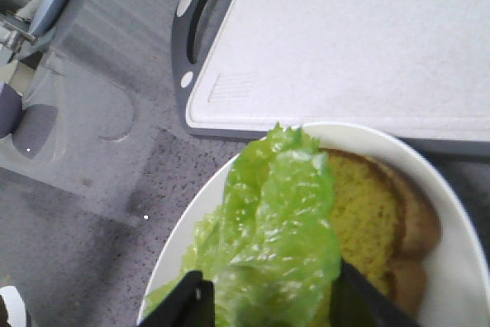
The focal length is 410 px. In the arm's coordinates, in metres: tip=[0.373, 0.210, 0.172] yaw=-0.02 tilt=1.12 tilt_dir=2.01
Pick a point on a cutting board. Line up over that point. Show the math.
Cutting board: at (402, 66)
Where the gripper would land: (272, 297)
Gap right in the picture: about 0.037 m
Gap up in the picture: about 0.113 m
Picture right, in the arm's axes = (cos(yaw), sin(yaw)) = (cos(-0.02), sin(-0.02)) = (1.000, -0.020)
Picture up, in the arm's axes = (-sin(yaw), cos(yaw)) = (0.020, 1.000)
Move = gap right * picture right + gap up * picture up = 0.037 * (1.000, -0.020) + 0.113 * (0.020, 1.000) = (0.039, 0.112) m
Goal = tip + move = (0.373, 0.210) + (0.039, 0.112) = (0.412, 0.322) m
Distance to move = sqrt(0.039^2 + 0.112^2) = 0.119 m
Already lined up (within 0.02 m)? 0.119 >= 0.02, so no
